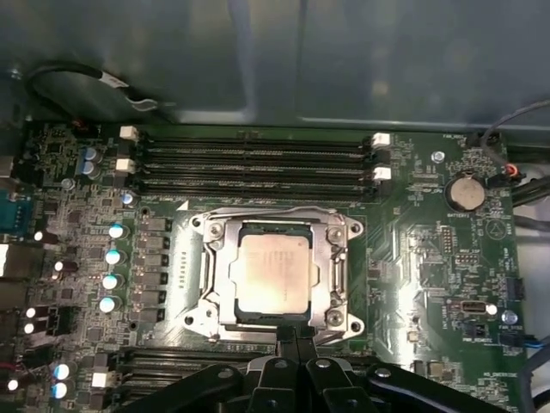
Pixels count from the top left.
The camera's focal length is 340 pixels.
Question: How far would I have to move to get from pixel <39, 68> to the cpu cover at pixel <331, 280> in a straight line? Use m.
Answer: Approximately 0.180 meters

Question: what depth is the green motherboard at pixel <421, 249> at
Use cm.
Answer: Approximately 20.0 centimeters

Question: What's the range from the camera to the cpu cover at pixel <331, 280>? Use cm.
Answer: Approximately 19.1 centimeters

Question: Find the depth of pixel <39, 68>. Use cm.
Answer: Approximately 15.9 centimeters

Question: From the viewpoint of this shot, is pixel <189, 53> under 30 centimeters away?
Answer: Yep

